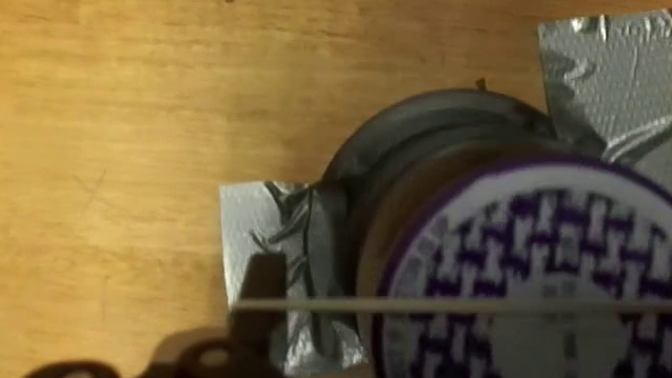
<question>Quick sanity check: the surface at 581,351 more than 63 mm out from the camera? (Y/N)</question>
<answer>Y</answer>
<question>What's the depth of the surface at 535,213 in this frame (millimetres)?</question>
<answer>136 mm</answer>
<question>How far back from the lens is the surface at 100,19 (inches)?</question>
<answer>10.6 in</answer>
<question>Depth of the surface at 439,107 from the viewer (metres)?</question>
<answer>0.265 m</answer>
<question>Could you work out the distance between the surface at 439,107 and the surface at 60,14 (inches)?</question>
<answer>5.3 in</answer>
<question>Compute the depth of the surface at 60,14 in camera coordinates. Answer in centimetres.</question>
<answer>27.0 cm</answer>
